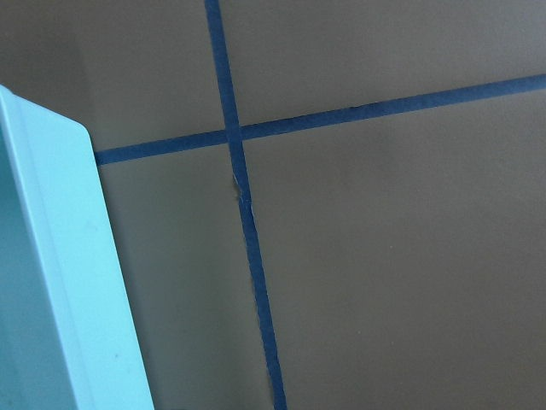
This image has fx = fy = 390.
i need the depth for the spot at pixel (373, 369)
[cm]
30.0cm
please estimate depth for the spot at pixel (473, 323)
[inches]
11.7in
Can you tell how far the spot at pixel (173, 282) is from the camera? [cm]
29.6cm
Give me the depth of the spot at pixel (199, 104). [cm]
28.5cm
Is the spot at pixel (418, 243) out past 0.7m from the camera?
no
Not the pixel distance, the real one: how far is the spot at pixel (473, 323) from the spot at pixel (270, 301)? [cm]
15.3cm
